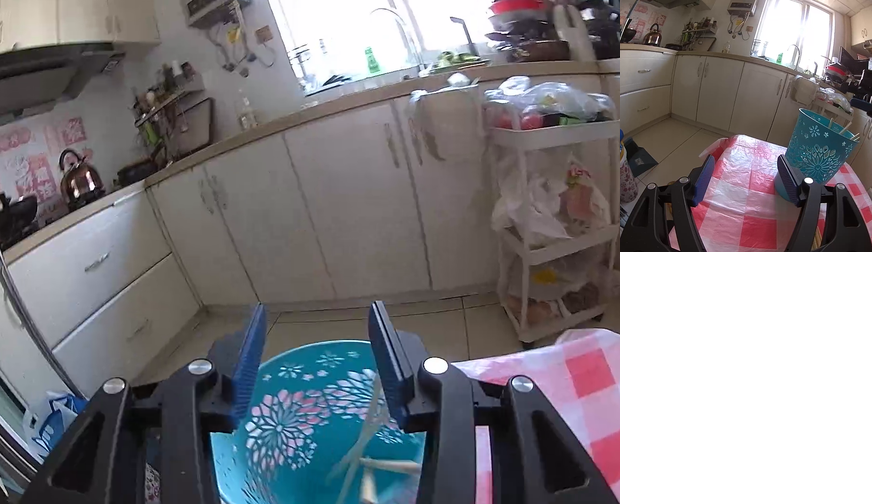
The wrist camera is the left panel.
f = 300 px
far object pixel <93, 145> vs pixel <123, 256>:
pixel <93, 145>
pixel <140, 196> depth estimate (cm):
119.9
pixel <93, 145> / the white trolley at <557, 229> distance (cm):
222.5
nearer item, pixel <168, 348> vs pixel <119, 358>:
pixel <119, 358>
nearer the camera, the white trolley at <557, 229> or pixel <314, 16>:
white trolley at <557, 229>
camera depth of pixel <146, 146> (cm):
159.5
